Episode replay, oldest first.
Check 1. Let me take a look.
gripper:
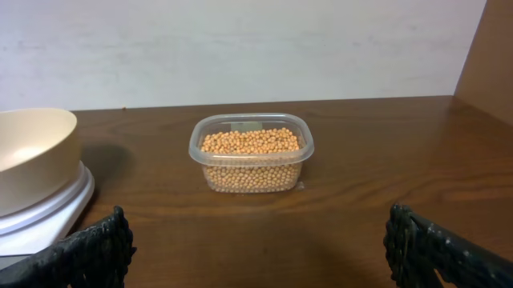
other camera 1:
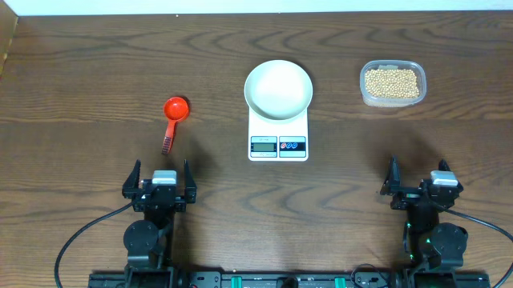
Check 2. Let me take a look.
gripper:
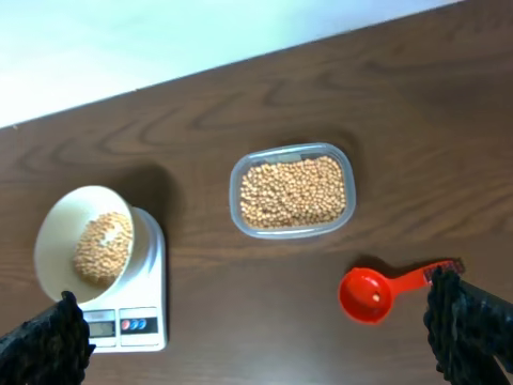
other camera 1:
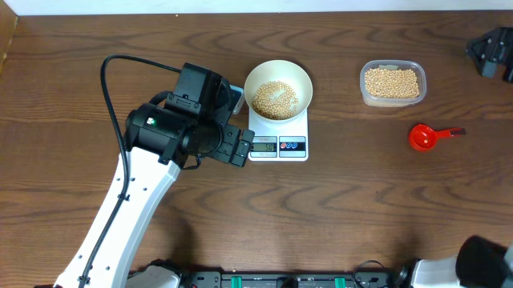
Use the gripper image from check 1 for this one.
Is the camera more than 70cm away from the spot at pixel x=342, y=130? No.
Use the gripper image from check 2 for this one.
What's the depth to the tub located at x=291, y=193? 47.5cm.
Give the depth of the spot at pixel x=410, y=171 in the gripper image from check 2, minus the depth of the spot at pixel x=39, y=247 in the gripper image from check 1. 22.5cm.
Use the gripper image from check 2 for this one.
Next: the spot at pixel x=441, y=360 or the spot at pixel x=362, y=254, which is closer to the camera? The spot at pixel x=441, y=360.
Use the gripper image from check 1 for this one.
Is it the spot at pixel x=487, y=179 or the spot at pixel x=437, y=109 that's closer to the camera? The spot at pixel x=487, y=179.
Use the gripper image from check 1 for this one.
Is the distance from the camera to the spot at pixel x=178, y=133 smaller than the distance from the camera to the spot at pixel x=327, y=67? Yes.
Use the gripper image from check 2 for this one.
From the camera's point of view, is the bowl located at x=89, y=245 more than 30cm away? Yes.
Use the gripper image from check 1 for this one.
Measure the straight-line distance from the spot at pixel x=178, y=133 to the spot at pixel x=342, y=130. 31.2cm.
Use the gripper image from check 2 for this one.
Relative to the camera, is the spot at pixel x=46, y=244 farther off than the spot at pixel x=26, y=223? No.
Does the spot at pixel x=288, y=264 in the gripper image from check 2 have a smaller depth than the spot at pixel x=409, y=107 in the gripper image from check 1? Yes.
